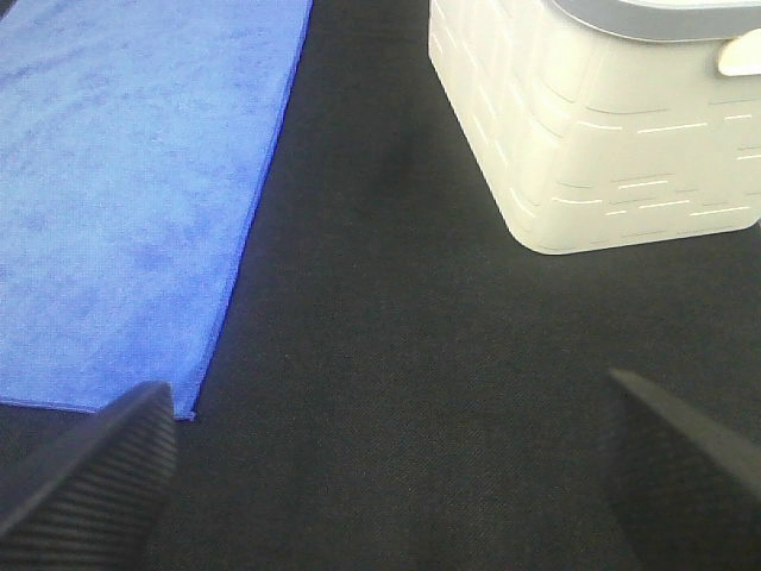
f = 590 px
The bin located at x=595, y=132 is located 0.285m from the end effector's fingertips.
